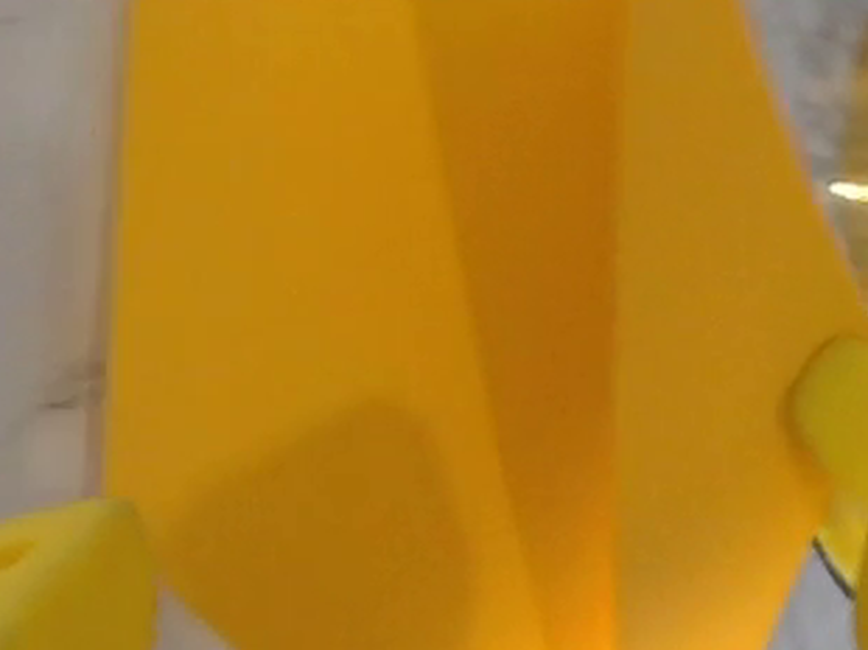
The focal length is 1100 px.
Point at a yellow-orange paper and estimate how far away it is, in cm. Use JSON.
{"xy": [483, 270], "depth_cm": 21.0}
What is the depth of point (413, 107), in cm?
20.9
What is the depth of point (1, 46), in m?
0.165
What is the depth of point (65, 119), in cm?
17.5
